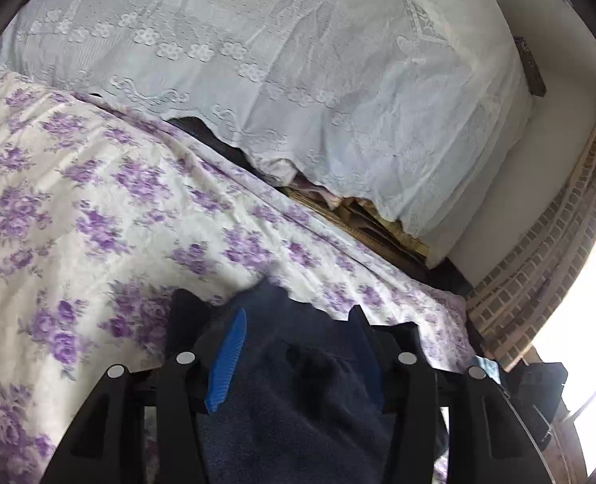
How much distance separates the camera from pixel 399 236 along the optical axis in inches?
29.13

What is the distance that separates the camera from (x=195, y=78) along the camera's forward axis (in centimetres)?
36.5

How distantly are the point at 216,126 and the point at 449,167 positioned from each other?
0.644 m

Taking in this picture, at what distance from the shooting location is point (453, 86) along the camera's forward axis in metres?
0.471

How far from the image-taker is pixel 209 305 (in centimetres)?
21.6

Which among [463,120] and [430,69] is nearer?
[430,69]

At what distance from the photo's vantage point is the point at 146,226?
0.705 ft

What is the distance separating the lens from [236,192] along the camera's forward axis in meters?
0.362

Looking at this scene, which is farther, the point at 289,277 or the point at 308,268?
the point at 308,268

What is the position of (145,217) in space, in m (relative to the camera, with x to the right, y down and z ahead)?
(-0.159, -0.027, 0.219)

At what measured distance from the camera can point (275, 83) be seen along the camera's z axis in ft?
1.378

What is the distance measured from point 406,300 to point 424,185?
0.332m

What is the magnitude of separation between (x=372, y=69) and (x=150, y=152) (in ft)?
1.553

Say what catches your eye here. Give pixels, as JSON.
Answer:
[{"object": "white lace cover", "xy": [300, 76]}, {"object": "checkered curtain", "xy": [540, 260]}, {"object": "floral sheet", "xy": [80, 195]}]

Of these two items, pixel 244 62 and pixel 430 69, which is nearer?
pixel 244 62

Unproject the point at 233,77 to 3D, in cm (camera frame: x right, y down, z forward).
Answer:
(-12.6, -32.3, 38.9)

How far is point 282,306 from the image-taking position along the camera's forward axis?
0.855 feet

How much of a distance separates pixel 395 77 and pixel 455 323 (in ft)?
2.303
